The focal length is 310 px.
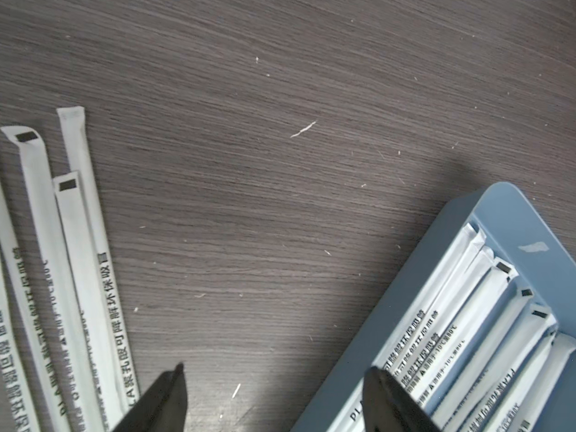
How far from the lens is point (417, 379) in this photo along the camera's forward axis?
0.230m

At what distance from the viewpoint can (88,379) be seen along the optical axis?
0.545 feet

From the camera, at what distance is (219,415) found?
19.0 centimetres

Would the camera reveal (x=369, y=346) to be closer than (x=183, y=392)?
No

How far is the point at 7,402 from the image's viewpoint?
0.152 meters

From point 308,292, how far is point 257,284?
3.8 cm

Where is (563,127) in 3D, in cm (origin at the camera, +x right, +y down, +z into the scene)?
(27.2, -8.2, 32.7)

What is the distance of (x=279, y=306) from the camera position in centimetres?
20.9

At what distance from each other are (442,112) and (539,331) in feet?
0.619

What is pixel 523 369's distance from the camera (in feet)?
0.887

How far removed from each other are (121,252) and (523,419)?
0.327 metres

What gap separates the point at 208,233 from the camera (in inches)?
7.71

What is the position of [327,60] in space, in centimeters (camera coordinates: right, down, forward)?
(2.9, -11.0, 23.7)

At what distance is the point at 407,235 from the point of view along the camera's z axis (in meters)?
0.250

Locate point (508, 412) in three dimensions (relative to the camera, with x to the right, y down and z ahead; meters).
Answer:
(0.174, 0.147, 0.259)

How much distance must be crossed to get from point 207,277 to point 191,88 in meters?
0.117

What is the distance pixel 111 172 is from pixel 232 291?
102mm

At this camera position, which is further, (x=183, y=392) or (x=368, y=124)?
(x=368, y=124)

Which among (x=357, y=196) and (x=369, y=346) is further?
(x=357, y=196)

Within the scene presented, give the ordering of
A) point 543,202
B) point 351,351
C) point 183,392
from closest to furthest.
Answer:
point 183,392 < point 351,351 < point 543,202

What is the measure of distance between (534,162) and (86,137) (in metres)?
0.375

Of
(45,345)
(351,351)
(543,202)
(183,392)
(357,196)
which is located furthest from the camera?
(543,202)

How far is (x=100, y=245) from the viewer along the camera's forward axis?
0.172 m
